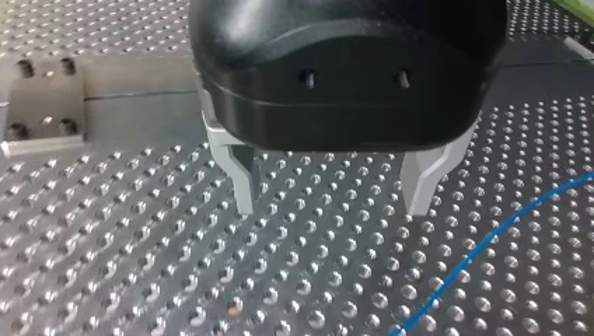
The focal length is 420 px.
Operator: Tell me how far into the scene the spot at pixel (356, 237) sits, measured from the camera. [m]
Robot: 0.275 m, roughly.
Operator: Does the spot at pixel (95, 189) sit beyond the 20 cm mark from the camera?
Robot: yes
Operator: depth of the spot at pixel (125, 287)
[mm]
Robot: It's about 228 mm away.
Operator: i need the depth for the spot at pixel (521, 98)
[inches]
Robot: The depth is 17.0 in.
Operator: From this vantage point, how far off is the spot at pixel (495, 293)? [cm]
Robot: Roughly 26.1 cm from the viewpoint.
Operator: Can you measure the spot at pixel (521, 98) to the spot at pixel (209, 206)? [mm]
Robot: Approximately 338 mm.
